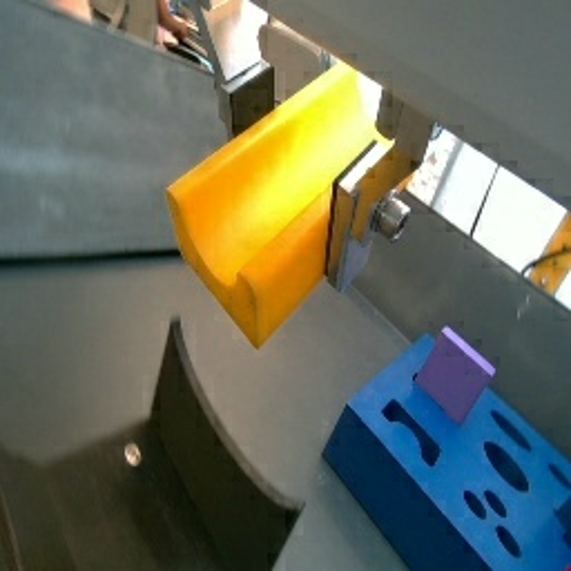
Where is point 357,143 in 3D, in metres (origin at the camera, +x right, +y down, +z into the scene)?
(0.032, -0.044, 0.143)

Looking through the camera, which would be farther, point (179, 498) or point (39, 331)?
point (39, 331)

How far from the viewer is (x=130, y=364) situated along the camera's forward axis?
289 millimetres

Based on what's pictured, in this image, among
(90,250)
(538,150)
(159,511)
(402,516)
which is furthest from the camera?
(90,250)

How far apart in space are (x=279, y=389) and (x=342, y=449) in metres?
0.078

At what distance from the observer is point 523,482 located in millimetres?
326

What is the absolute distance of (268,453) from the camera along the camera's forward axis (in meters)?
0.287

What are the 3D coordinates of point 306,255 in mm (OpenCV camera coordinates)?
(9, -7, 114)

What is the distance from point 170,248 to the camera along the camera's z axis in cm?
42.0

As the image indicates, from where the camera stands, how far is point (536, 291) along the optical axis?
46.9cm

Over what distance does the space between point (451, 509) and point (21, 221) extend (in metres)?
0.398

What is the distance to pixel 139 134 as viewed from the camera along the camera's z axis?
0.414m

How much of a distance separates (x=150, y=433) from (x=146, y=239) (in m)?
0.200

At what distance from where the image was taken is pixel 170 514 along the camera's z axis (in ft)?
0.700

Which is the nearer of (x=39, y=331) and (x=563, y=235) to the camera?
(x=39, y=331)

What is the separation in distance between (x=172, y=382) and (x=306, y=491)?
12.8 cm

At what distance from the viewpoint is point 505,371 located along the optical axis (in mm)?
479

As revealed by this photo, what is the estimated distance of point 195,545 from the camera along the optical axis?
20.7cm

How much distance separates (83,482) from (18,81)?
29.5 cm

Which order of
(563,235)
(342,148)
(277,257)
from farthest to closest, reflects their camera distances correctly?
(563,235) > (342,148) > (277,257)

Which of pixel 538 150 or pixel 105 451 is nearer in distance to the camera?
pixel 538 150

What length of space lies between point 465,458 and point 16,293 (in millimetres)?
399

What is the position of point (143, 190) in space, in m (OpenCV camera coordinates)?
(-0.158, -0.083, 0.405)
